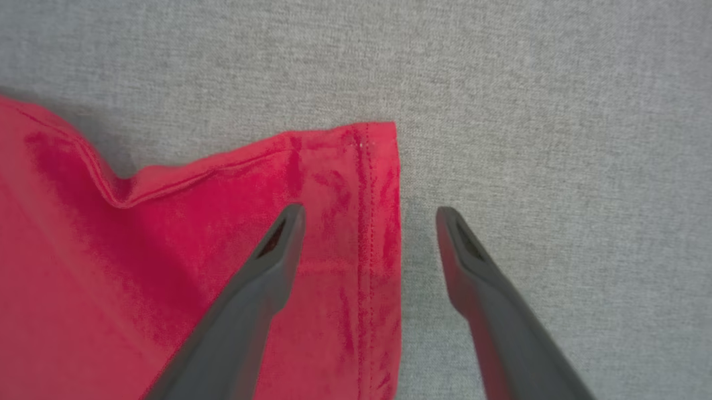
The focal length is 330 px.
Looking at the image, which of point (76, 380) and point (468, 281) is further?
point (76, 380)

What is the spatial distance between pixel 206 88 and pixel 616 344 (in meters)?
0.222

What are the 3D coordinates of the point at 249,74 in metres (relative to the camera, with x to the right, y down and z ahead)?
(-0.044, -0.052, 0.134)

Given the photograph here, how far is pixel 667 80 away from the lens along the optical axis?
145mm

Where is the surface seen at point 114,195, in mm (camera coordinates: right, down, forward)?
(-93, -2, 125)

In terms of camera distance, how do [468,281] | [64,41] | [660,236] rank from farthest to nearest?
[660,236] → [64,41] → [468,281]

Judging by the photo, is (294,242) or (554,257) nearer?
(294,242)

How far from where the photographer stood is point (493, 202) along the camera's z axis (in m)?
0.145

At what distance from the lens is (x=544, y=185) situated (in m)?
0.146

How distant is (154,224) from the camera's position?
13.5 centimetres

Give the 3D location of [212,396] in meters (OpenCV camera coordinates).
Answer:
(-0.025, 0.034, 0.058)

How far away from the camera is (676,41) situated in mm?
144

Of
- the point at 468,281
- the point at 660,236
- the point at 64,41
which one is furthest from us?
the point at 660,236

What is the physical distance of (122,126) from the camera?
133 mm

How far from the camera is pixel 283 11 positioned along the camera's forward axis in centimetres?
13.2

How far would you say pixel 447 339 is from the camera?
0.499 feet

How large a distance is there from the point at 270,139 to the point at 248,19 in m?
0.051

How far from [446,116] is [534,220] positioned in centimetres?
6.1

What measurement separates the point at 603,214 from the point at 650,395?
10.1 centimetres

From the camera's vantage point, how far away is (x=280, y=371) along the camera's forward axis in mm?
148

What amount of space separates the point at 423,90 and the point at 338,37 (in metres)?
0.042

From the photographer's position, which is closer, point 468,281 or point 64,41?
point 468,281
